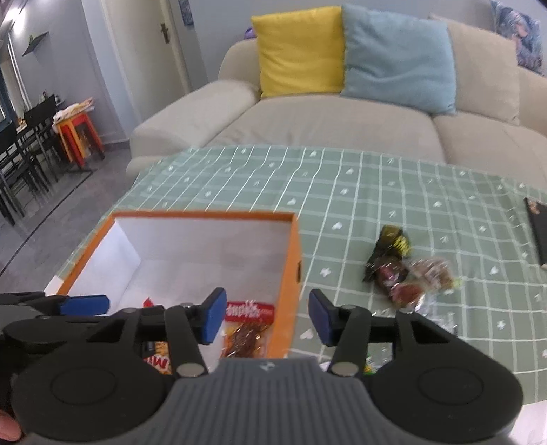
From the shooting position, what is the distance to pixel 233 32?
3.863 ft

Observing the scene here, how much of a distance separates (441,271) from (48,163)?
129.44 inches

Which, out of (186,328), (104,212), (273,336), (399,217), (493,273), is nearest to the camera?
(186,328)

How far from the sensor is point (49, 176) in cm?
209.0

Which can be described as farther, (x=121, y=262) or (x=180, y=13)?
(x=180, y=13)

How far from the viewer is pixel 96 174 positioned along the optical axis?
183.4 centimetres

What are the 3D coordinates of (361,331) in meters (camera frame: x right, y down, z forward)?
(0.028, 0.034, 0.074)

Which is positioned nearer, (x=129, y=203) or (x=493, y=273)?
(x=493, y=273)

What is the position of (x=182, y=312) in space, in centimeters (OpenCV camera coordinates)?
(-3.2, 3.2, 8.5)

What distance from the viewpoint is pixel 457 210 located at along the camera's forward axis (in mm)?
416

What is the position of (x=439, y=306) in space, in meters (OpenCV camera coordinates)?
(0.226, 0.112, 0.292)

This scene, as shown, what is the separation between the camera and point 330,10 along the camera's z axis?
77.7 cm

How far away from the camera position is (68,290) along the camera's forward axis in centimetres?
26.8

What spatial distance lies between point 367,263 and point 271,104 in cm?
76.8

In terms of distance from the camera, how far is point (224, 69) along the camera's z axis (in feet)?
3.825

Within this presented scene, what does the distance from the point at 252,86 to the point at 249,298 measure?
1.062m

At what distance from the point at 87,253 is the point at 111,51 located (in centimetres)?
223.4

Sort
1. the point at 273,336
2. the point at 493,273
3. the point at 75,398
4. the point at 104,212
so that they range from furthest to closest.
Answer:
the point at 104,212
the point at 493,273
the point at 273,336
the point at 75,398

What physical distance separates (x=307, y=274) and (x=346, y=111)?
2.063 ft

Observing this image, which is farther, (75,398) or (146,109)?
(146,109)

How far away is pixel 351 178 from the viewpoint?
530 mm

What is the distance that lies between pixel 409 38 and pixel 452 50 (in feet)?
0.622

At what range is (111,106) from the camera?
5.892 ft
